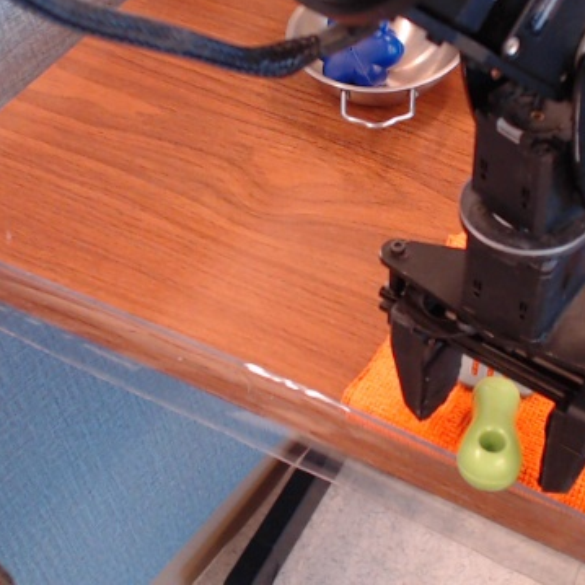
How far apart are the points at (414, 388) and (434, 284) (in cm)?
4.8
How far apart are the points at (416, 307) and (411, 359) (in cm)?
1.9
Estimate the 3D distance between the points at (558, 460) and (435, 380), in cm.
5.5
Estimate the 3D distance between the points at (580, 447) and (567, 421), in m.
0.011
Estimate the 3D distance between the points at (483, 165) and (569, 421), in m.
0.090
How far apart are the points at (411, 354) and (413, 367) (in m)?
0.006
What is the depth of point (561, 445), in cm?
31.8
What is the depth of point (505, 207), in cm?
27.7
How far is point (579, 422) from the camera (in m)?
0.306
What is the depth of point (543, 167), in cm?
25.7
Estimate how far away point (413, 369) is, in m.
0.344
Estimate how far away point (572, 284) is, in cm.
30.9
